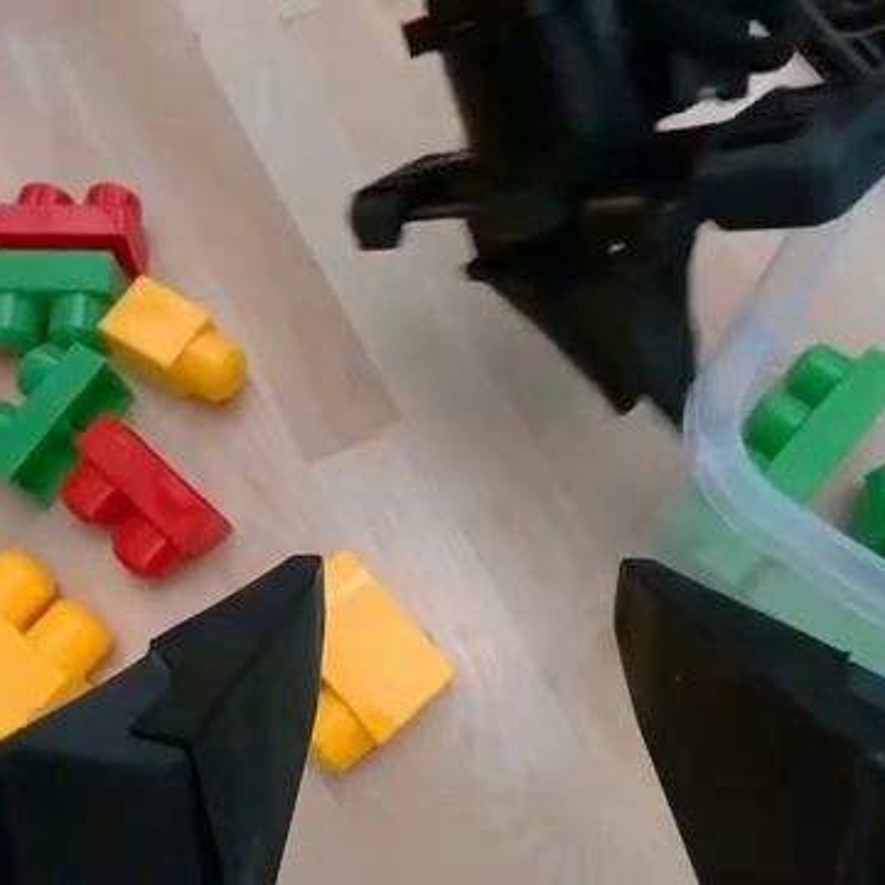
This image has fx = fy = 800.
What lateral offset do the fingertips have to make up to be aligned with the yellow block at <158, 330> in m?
0.115 left
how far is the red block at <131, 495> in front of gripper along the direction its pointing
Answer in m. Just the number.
0.187
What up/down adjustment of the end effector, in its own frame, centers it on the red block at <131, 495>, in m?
0.070 down
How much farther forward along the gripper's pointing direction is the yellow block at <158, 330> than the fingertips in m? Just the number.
0.235
